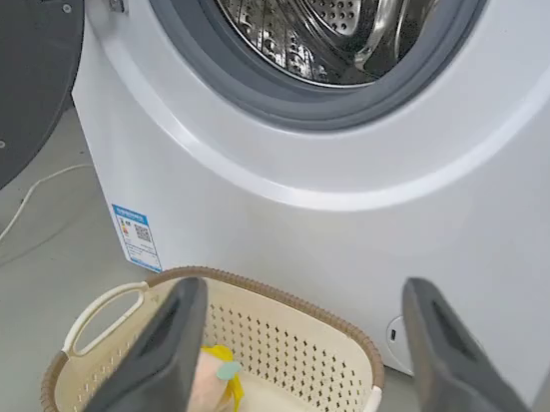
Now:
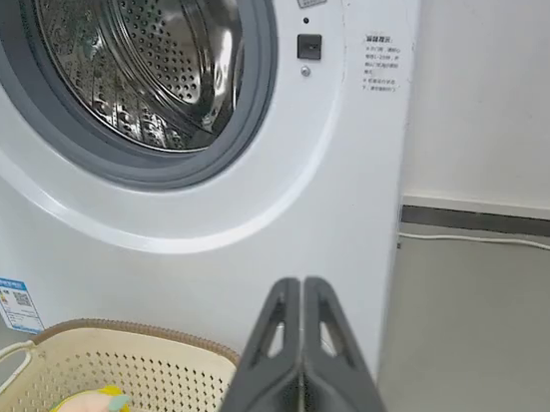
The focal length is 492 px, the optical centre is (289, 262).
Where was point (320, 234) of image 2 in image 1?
[509, 211]
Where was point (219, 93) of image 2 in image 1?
[379, 26]
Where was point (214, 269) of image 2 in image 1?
[356, 234]
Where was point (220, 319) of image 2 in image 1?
[355, 294]
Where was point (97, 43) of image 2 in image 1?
out of view
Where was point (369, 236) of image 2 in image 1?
out of view
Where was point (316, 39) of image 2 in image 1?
out of view
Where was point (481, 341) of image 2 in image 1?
out of view
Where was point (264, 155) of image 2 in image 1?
[451, 96]
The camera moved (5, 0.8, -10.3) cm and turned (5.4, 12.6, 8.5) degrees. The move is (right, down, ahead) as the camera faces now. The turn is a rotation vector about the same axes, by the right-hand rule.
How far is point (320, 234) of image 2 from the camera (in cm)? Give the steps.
Same point in image 1: (509, 211)
Lens distortion: small
Without the rotation = (509, 211) rotated by (-5.4, -12.6, -8.5) degrees = (383, 238)
Shift in x = 383 - 320 = 63 px
Pixels from centre = 383 - 289 = 94 px
Depth = (focal length * move right - pixels from centre * move ahead) / shift = (492 * 5 - 94 * (-10.3)) / 63 = (2460 - (-968.2)) / 63 = 3428.2 / 63 = 54.4 cm
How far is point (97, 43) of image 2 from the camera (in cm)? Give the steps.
Same point in image 1: out of view, so can't triangulate
Depth by eye ≈ 68.9 cm
